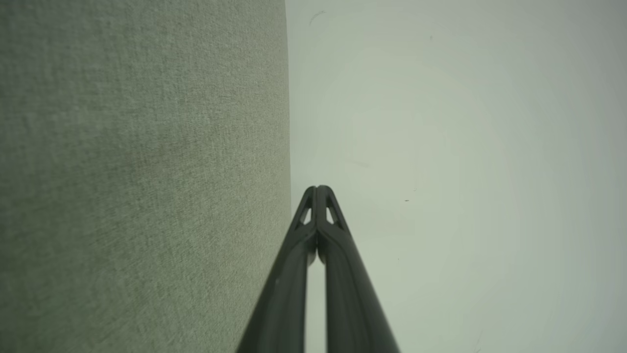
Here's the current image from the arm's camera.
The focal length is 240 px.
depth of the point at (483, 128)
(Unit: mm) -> 395 mm
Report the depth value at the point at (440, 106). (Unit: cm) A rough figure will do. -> 39 cm
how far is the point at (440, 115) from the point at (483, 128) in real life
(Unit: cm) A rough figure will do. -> 8 cm
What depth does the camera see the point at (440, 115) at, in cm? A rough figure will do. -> 39 cm
